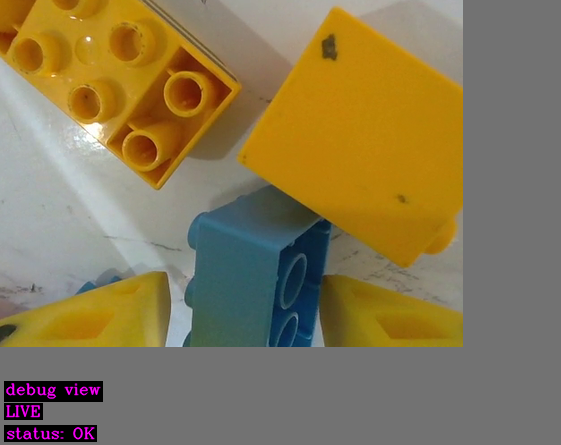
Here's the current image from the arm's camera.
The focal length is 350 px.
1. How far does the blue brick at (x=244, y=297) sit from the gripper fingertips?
approx. 2.6 cm
